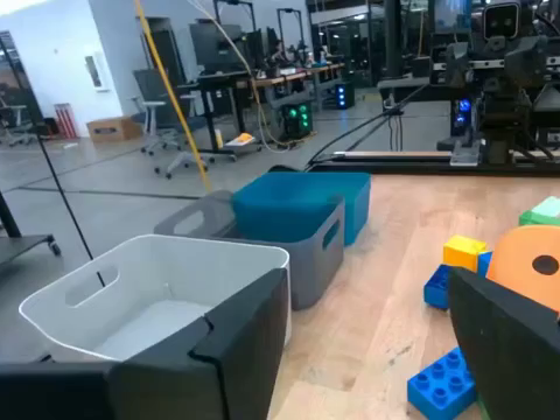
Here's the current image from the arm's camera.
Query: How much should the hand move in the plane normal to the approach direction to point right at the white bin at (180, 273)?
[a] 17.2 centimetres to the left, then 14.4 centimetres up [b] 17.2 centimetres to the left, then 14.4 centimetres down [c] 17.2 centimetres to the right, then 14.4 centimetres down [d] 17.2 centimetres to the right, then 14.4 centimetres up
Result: b
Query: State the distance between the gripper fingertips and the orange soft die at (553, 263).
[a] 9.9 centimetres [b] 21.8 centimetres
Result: b
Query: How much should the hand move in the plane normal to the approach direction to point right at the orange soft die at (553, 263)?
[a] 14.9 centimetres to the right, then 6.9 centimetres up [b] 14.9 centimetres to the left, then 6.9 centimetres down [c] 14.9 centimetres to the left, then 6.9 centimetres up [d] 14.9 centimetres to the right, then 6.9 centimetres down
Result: d
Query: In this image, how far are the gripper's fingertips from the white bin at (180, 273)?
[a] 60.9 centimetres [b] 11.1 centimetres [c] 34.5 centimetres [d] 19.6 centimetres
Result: c
